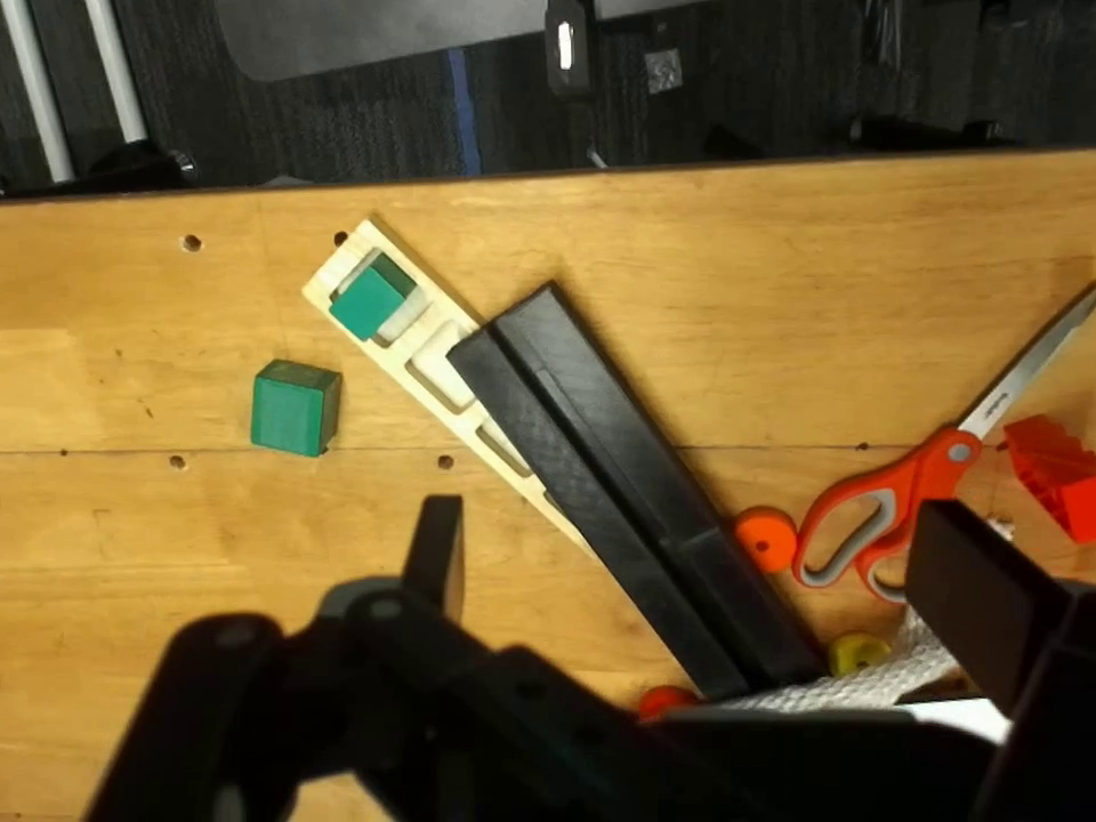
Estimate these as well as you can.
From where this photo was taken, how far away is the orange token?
44.8 centimetres

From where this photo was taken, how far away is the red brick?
36.7 centimetres

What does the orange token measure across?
2.9 centimetres

